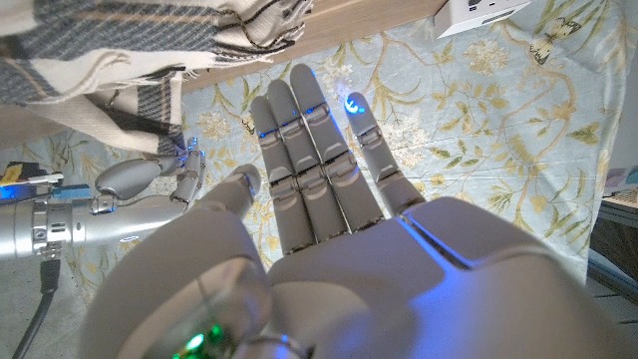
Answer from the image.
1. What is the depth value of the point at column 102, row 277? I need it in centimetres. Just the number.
77.8
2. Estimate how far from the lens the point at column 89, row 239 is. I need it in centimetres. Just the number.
24.7
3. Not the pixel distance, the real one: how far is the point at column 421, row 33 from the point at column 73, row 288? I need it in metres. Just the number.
1.343
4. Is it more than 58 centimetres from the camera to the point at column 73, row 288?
Yep
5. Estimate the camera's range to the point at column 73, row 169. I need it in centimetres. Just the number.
69.8
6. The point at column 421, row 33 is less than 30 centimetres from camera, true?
Nope
